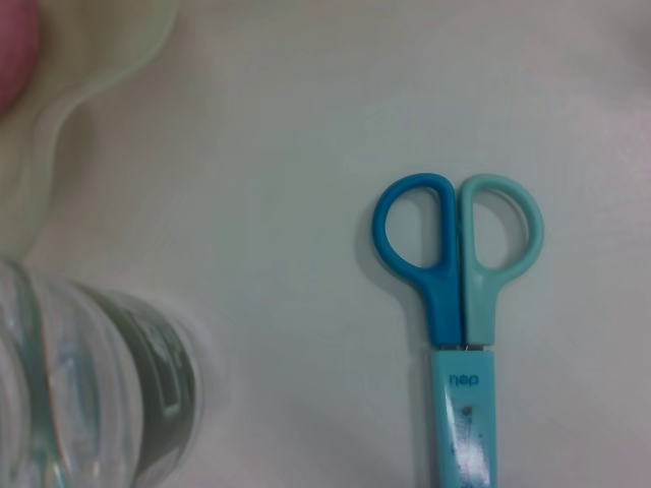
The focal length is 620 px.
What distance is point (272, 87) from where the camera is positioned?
20.9 cm

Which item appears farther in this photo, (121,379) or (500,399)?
(500,399)

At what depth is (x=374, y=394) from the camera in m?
0.19

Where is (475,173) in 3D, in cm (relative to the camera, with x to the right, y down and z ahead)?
(5.2, -2.4, 20.5)

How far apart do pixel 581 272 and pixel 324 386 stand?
0.294 ft

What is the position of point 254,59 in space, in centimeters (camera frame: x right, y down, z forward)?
(-2.2, -6.3, 21.1)

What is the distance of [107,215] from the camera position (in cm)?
20.2

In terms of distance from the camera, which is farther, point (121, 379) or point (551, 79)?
point (551, 79)

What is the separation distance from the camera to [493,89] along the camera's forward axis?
209 millimetres

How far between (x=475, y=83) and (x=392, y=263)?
0.226ft

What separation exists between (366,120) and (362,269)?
0.05 metres

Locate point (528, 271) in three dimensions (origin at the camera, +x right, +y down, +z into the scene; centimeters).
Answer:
(6.7, 0.8, 20.0)

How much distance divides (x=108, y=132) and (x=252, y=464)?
4.58 inches

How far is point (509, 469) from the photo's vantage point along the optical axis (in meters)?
0.19

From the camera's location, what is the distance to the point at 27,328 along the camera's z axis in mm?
100

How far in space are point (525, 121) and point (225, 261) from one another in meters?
0.11

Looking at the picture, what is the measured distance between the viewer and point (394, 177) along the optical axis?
204 millimetres

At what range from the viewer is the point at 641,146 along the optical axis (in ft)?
0.68

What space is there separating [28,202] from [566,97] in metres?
0.18

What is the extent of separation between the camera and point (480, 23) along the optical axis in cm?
21.3

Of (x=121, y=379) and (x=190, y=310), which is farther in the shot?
(x=190, y=310)
